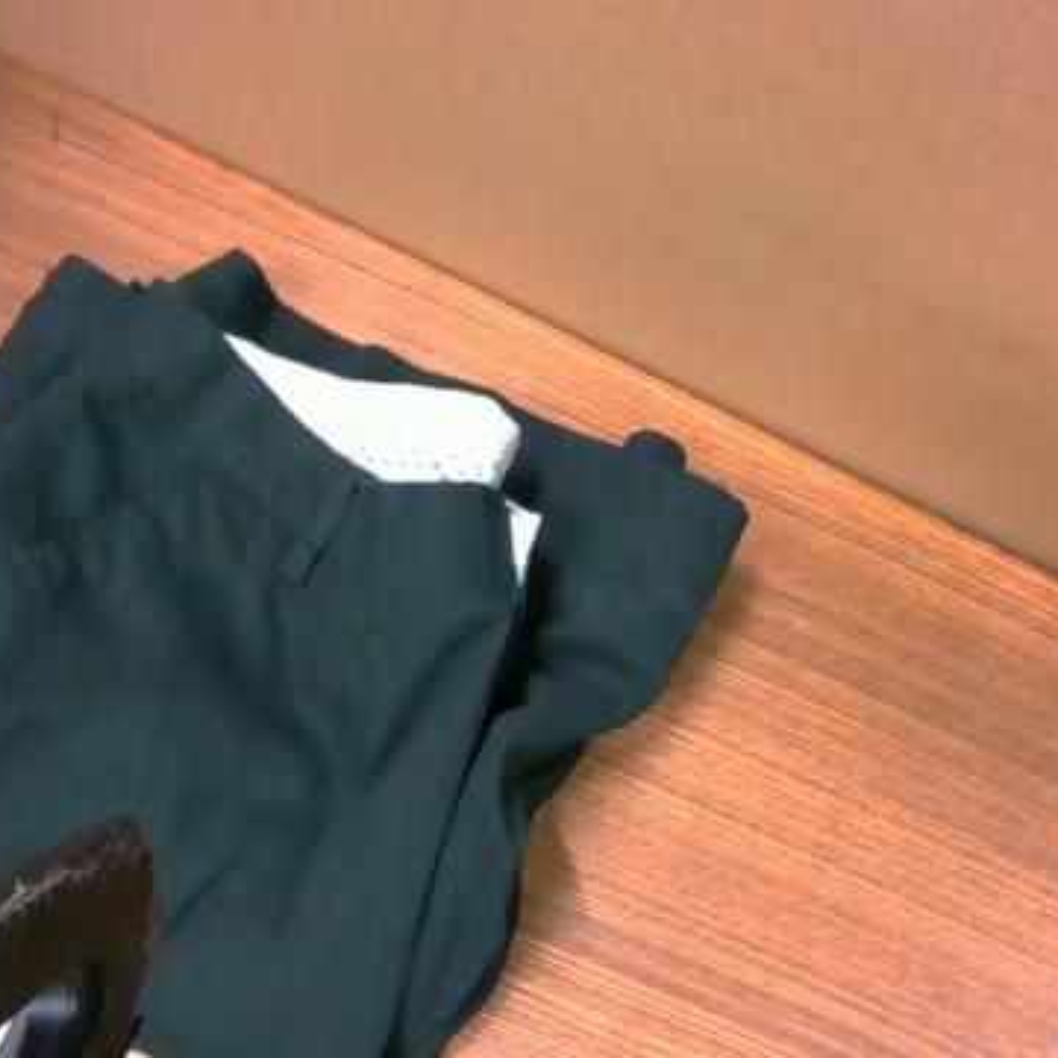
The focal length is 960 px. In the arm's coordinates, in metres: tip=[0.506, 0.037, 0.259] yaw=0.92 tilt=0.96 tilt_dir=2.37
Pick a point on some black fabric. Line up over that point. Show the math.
Black fabric: at (116, 615)
Where the gripper would land: (488, 988)
Error right in the picture ≈ -0.136 m
Error up in the picture ≈ 0.113 m
Picture right, in the arm's axes = (cos(yaw), sin(yaw)) = (cos(0.92), sin(0.92)) = (0.606, 0.796)
Picture up, in the arm's axes = (-sin(yaw), cos(yaw)) = (-0.796, 0.606)
Move = error right × picture right + error up × picture up = -0.136 × (0.606, 0.796) + 0.113 × (-0.796, 0.606) = (-0.172, -0.040) m
New position = tip + move = (0.506, 0.037) + (-0.172, -0.040) = (0.334, -0.003) m
Length of the move = √((-0.172)² + (-0.040)²) = 0.177 m
Lined up to begin with (within 0.02 m)? 0.177 ≥ 0.02, so no
